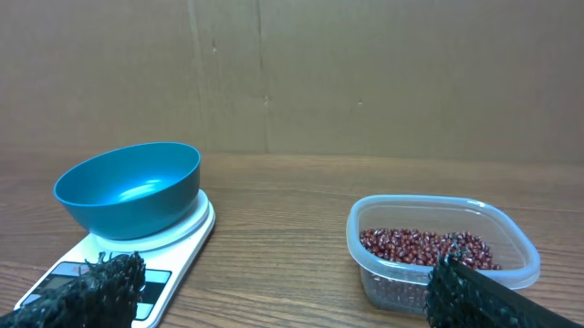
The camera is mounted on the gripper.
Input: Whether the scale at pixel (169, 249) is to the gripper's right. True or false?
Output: false
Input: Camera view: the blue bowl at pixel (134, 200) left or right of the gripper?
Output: left
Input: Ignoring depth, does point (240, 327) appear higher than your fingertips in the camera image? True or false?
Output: false
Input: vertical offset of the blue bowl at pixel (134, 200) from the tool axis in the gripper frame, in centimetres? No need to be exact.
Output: down 9 cm
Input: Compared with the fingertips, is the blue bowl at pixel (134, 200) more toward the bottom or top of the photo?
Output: top
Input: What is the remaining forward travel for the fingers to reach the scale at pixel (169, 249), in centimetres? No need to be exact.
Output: 20 cm
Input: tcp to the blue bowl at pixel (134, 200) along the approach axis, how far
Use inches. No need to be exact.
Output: 7 in
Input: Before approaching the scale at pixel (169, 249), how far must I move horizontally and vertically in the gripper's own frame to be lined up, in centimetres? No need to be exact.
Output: left 14 cm / down 16 cm
